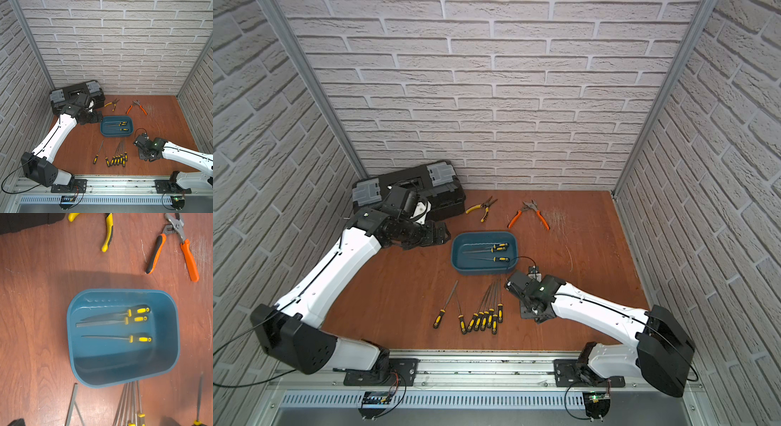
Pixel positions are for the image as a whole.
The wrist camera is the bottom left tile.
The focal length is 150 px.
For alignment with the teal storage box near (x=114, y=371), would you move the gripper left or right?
right
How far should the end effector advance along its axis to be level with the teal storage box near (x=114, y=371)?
20.1 centimetres
